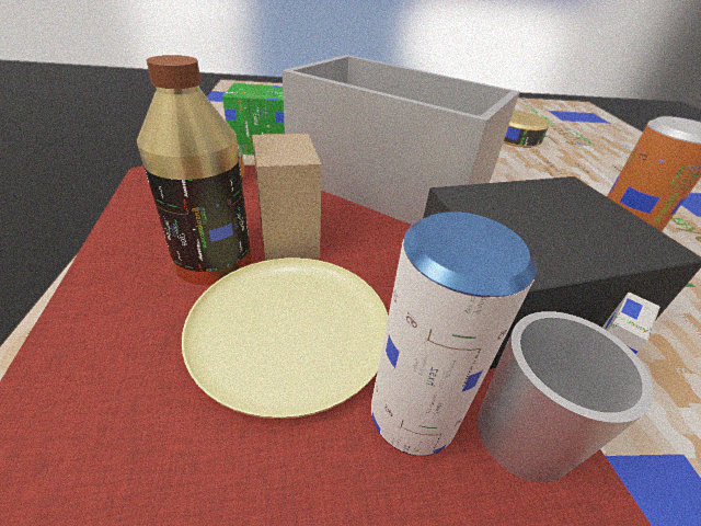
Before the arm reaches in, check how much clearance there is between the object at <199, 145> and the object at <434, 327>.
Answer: 15.4 centimeters
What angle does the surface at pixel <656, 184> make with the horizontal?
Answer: 90 degrees
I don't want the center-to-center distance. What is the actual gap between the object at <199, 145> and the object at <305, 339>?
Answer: 0.4 centimeters
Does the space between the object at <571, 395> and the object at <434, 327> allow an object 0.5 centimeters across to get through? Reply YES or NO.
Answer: YES
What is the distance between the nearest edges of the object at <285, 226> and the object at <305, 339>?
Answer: 0.8 centimeters
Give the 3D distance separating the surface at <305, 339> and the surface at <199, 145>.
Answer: 14.9 centimeters
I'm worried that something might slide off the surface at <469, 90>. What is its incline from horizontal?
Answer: 90 degrees
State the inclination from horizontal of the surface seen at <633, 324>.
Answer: 1 degree
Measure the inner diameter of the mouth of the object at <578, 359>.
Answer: 5.5 centimeters
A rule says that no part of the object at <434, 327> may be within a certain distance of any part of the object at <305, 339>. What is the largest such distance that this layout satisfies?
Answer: 0.5 centimeters
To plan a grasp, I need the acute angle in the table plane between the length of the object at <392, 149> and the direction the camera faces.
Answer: 61 degrees
